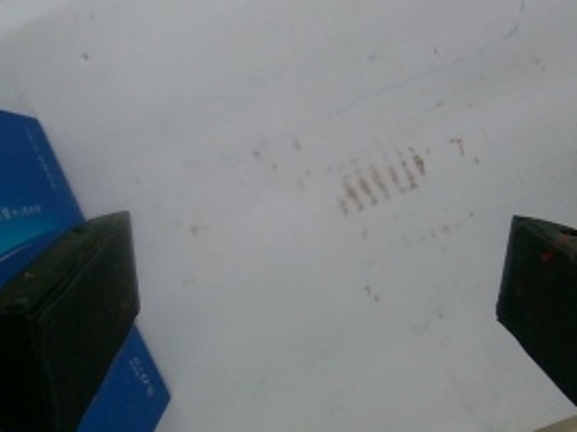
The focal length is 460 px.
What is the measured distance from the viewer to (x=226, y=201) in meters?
0.35

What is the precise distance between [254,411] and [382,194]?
0.660 ft

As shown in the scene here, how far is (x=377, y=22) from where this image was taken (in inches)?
13.67

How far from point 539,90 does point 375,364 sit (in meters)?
0.25

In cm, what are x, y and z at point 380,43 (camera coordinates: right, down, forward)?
(6.9, -13.0, 34.9)

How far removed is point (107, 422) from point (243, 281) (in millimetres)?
135

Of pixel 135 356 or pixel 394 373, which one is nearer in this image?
pixel 135 356

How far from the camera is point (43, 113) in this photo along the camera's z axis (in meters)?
0.34

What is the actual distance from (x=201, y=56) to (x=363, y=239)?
186mm

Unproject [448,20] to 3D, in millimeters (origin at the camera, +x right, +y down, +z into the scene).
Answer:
(120, -148, 350)

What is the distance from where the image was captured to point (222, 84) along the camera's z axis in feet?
1.13

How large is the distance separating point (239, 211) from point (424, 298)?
162 millimetres

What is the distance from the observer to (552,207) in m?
0.37

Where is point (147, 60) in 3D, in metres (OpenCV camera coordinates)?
(-0.106, -0.117, 0.341)

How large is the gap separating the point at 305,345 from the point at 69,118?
255 mm

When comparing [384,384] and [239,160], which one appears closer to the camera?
[239,160]

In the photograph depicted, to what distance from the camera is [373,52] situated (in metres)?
0.35

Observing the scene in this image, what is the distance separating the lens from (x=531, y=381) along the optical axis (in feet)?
1.26

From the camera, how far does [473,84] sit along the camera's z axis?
0.36 m

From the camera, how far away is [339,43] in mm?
347
